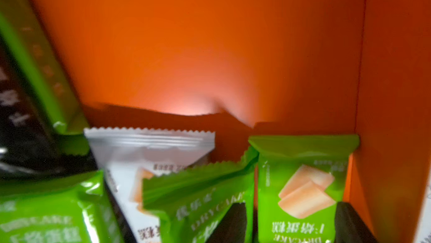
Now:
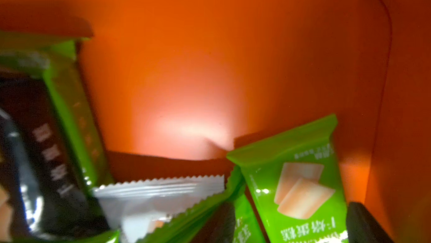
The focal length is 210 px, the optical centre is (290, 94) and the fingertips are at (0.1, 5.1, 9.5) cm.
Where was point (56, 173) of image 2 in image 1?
[5, 98]
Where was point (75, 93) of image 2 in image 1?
[23, 16]
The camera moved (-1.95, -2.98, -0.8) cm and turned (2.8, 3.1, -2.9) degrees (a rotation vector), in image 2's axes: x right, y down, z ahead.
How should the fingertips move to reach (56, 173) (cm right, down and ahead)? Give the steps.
In image 1: (5, 98)
Lens distortion: small
With the camera's turn undone = (5, 98) rotated by (-2.8, -3.1, 2.9) degrees = (-30, 93)
Parallax in x = -30 - 56 = -86 px
Pixels from centre = -30 - 290 = -320 px
Depth = (focal length × move right - pixels from centre × move ahead) / parallax = (210 × (-1.95) - (-320) × (-0.8)) / (-86) = (-409.5 - 256) / (-86) = -665.5 / (-86) = 7.7 cm
Right of the camera ≈ -8.7 cm
Down from the camera ≈ 2.7 cm
Offset = (right, down, depth) - fingertips = (-8.7, 2.7, 7.7) - (0.1, 5.1, 9.5) = (-8.8, -2.4, -1.8) cm
If I closed now, would that point be between the fingertips? no
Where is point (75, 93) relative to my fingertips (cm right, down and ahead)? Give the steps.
In image 1: (23, 16)
Lens distortion: small
With the camera's turn undone = (23, 16) rotated by (-2.8, -3.1, 2.9) degrees = (1, 8)
Parallax in y = 8 - 93 = -85 px
Pixels from centre = 8 - 94 = -86 px
Depth = (focal length × move down - pixels from centre × move ahead) / parallax = (210 × (-2.98) - (-86) × (-0.8)) / (-85) = (-625.8 - 68.8) / (-85) = -694.6 / (-85) = 8.2 cm
Right of the camera = (x - centre x) × depth / focal length = (75 - 290) × 8.2 / 210 = -8.4 cm
Down from the camera = (y - centre y) × depth / focal length = (93 - 94) × 8.2 / 210 = 0.0 cm
Offset = (right, down, depth) - fingertips = (-8.4, 0.0, 8.2) - (0.1, 5.1, 9.5) = (-8.5, -5.1, -1.3) cm
If I closed now, would that point be between the fingertips? no
